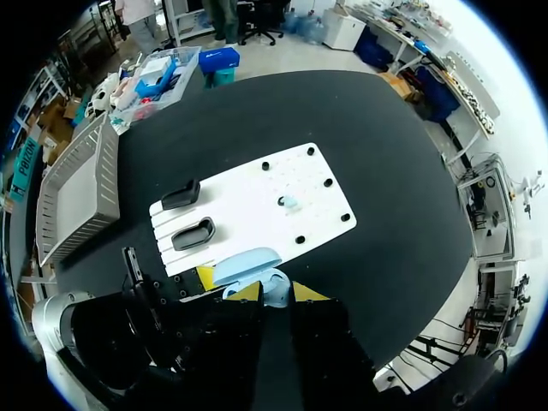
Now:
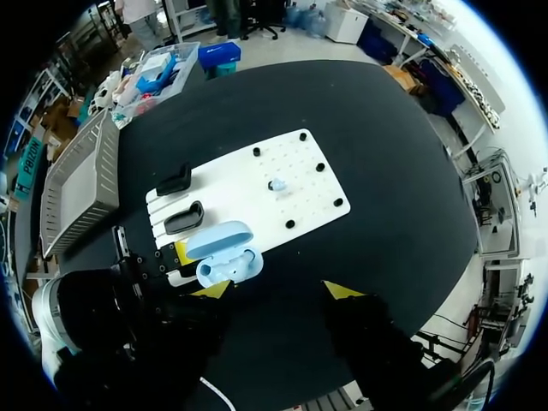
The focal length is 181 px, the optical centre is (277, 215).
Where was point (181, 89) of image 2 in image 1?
[182, 95]
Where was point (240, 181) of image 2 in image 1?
[249, 196]
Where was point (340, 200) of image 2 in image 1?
[347, 215]
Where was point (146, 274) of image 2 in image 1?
[165, 299]
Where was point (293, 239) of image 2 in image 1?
[303, 254]
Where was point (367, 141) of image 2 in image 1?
[371, 155]
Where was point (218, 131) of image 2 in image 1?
[225, 142]
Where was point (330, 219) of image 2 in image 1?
[338, 234]
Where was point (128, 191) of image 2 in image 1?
[128, 201]
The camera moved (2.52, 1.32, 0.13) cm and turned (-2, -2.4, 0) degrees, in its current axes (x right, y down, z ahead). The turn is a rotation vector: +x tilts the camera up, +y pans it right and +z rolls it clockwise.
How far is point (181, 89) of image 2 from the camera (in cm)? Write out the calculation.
Same point in image 1: (182, 95)
Lens distortion: too large to triangulate
Estimated depth ≈ 44.6 cm
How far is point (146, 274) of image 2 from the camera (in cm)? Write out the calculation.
Same point in image 1: (165, 299)
Lens distortion: too large to triangulate
Estimated depth ≈ 11.4 cm
